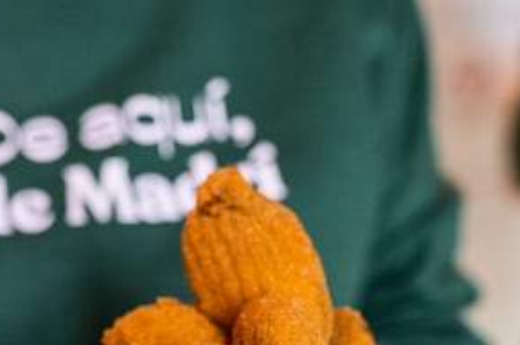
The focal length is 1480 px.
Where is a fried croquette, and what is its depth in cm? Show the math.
Pixel: (249, 252)
Edge pixels: (197, 205), (330, 322)
Size in pixels = √((330 − 197)² + (322 − 205)²) = 177 px
Actual size ≈ 7.9 cm
Distance = focal length × actual size / size in pixels = 1480 × 7.9 / 177 = 66.1 cm
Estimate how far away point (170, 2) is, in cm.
89.9
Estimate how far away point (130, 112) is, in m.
0.86
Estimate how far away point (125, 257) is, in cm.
85.0
